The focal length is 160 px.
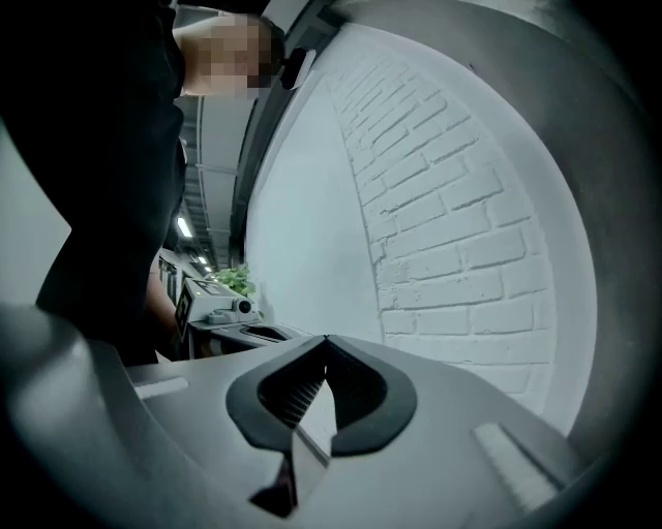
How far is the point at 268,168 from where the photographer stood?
4.629 feet

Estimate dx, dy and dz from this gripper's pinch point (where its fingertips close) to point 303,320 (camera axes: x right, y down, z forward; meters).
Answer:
(-0.147, 0.264, 0.682)

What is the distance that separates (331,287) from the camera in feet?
1.929

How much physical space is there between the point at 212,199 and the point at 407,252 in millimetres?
2932

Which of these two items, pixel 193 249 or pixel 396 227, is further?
pixel 193 249

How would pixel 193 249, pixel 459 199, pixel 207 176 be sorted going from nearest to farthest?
pixel 459 199 → pixel 207 176 → pixel 193 249

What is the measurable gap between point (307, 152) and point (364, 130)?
1.419ft

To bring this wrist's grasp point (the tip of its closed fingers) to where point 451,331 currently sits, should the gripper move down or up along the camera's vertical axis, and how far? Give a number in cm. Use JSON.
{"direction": "down", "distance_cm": 9.3}

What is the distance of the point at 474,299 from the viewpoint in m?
0.232

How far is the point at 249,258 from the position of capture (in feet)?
7.341

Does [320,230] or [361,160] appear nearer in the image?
[361,160]

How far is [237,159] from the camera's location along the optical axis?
1572 millimetres

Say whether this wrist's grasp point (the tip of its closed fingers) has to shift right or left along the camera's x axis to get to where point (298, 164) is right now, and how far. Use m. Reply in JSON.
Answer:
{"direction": "left", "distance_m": 0.198}

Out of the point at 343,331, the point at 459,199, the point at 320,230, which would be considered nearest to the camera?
the point at 459,199

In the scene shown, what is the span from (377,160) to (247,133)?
1816 mm

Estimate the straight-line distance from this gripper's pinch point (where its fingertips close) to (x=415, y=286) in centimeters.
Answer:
30.0

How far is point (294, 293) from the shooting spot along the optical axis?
0.877 meters

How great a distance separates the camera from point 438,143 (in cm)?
25.8

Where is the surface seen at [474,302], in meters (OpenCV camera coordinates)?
(0.267, 0.078, 0.231)

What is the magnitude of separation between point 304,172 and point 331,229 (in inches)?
17.11

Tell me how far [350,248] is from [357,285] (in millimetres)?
122

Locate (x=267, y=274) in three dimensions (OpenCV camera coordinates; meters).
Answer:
(-0.596, 0.123, 1.361)

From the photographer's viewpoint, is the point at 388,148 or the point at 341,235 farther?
the point at 341,235

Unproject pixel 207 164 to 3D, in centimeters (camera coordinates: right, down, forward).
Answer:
(-161.6, -124.2, 150.4)

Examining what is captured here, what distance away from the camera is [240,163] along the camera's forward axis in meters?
1.669

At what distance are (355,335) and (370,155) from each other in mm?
572

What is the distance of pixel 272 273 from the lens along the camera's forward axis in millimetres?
1232
